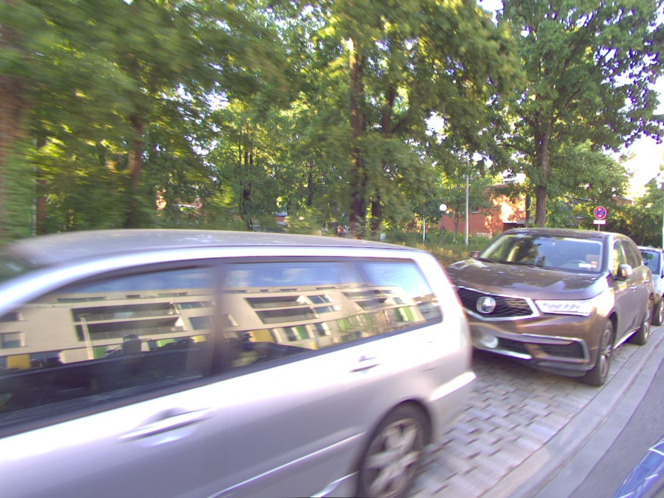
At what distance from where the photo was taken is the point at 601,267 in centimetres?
494

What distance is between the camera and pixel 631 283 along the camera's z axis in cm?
508

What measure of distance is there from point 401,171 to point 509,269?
160 inches

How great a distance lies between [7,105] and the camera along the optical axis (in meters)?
4.23

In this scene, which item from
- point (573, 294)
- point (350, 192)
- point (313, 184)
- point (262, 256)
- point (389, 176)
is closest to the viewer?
point (262, 256)

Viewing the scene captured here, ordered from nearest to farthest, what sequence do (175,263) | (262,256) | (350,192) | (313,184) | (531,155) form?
(175,263), (262,256), (350,192), (531,155), (313,184)

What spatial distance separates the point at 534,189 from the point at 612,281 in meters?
11.5

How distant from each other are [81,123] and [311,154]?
451 cm

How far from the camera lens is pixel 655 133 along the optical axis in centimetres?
1320

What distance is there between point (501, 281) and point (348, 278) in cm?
213

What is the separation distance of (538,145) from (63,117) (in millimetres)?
14433

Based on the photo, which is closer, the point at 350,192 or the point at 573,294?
the point at 573,294

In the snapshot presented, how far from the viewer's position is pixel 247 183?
2120 cm

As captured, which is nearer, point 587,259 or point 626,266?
point 626,266

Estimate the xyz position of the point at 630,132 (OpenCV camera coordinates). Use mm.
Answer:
(10035, -3765, 13835)

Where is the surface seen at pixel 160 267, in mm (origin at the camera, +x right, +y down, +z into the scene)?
(-639, 65, 1534)

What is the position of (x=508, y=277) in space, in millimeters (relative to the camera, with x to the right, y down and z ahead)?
(1920, 297, 4477)

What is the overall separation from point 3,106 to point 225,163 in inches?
665

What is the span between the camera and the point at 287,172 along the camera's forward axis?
924 inches

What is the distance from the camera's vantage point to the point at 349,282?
328 cm

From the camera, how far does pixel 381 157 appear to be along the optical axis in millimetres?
7518

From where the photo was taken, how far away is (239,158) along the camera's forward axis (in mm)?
22992

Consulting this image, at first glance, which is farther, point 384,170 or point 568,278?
point 384,170
